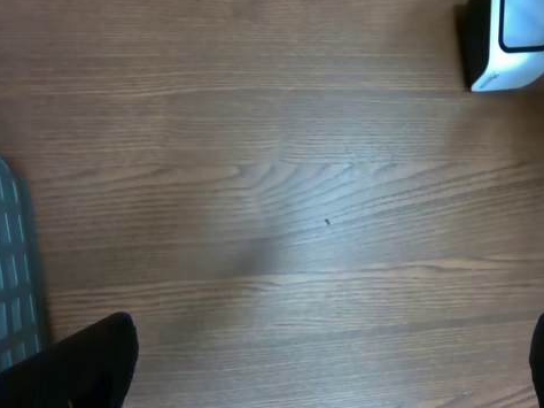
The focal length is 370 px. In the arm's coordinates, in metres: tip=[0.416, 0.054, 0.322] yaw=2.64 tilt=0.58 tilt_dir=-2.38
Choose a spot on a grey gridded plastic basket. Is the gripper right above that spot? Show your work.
Grey gridded plastic basket: at (1, 320)
Spot straight below the gripper: (268, 260)
Gap right in the picture: about -0.205 m
Gap up in the picture: about -0.040 m
Picture right, in the arm's axes = (cos(yaw), sin(yaw)) = (cos(2.64), sin(2.64)) = (-0.877, 0.481)
Picture up, in the arm's axes = (-sin(yaw), cos(yaw)) = (-0.481, -0.877)
Move = gap right * picture right + gap up * picture up = -0.205 * (-0.877, 0.481) + (-0.040) * (-0.481, -0.877) = (0.199, -0.064) m
New position = tip + move = (0.416, 0.054) + (0.199, -0.064) = (0.615, -0.010) m
Length of the move = sqrt(0.199^2 + (-0.064)^2) = 0.209 m
Lined up (within 0.02 m)? 0.209 >= 0.02, so no
